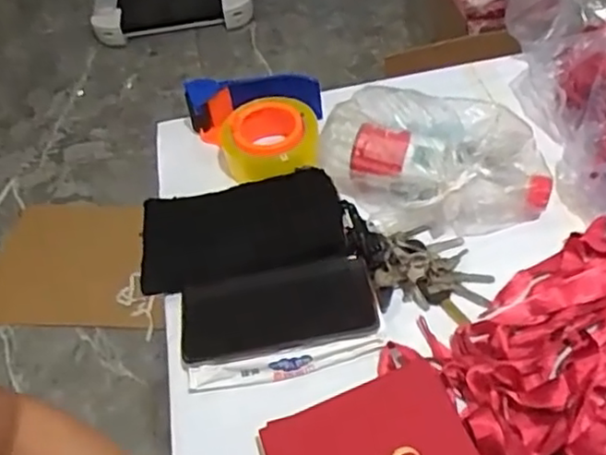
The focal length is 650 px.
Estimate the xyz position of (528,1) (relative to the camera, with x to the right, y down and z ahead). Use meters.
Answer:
(0.270, -0.271, 0.764)

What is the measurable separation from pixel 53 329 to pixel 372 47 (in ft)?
4.460

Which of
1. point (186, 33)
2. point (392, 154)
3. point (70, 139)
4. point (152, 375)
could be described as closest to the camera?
point (392, 154)

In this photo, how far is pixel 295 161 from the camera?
2.187 feet

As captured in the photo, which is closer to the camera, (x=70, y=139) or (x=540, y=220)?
(x=540, y=220)

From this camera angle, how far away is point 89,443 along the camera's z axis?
1.369 ft

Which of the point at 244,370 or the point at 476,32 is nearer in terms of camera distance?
the point at 244,370

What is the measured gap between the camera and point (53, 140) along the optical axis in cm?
202.0

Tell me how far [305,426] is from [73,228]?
147.4cm

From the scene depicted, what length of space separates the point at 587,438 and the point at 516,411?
0.052m

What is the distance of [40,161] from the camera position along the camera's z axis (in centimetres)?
201.5

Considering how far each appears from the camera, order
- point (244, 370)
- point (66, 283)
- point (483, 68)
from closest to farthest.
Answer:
point (244, 370) → point (483, 68) → point (66, 283)

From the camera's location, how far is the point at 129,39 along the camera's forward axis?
2354 millimetres

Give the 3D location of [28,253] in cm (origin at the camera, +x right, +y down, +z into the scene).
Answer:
(-74.8, 6.9, 177.9)

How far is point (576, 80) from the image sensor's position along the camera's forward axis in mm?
658

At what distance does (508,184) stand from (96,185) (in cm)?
163.6

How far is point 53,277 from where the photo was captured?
1.756m

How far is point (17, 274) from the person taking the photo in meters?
1.741

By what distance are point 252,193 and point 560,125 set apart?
334 millimetres

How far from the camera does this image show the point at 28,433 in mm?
411

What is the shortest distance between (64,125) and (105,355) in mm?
969

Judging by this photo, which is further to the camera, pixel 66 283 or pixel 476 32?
pixel 66 283

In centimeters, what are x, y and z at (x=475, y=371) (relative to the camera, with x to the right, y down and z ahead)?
(13.3, 11.1, 51.0)
